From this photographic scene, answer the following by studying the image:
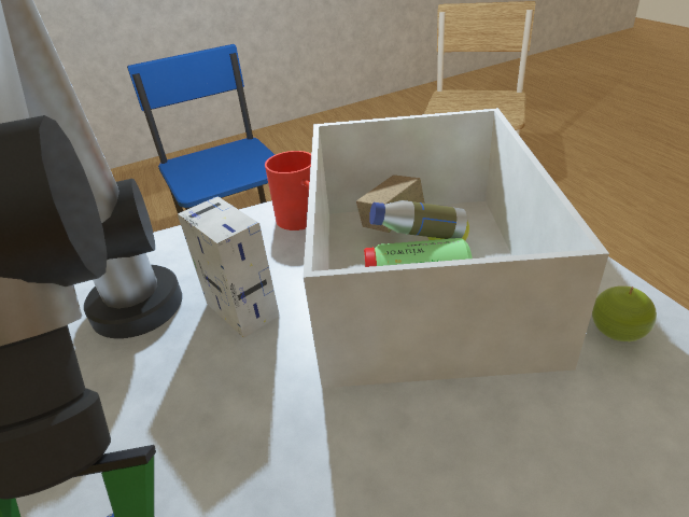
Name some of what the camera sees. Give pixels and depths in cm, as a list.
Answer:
- mug (290, 187): 82.7 cm
- box (230, 264): 60.6 cm
- bottle (420, 219): 66.0 cm

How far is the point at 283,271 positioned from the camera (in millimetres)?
784

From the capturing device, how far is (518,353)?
1.860ft

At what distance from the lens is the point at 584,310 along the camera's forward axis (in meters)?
0.53

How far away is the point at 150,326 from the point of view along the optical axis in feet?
2.27

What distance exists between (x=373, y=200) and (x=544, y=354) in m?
0.33

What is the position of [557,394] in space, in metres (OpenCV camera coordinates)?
(0.239, 0.153, 0.560)

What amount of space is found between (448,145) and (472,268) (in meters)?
0.40

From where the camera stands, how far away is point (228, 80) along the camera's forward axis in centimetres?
203.0

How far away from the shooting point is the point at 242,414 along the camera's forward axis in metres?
0.57

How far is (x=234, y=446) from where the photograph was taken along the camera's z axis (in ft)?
1.77

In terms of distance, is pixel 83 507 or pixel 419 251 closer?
pixel 83 507

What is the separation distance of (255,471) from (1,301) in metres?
0.33

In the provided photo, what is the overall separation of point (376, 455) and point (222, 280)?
0.28 meters

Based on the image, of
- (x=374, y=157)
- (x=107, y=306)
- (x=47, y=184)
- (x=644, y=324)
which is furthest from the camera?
(x=374, y=157)

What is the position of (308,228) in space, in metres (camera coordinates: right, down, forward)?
(-0.041, -0.034, 0.564)

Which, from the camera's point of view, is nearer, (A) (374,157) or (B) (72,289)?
(B) (72,289)

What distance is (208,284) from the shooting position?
2.244ft
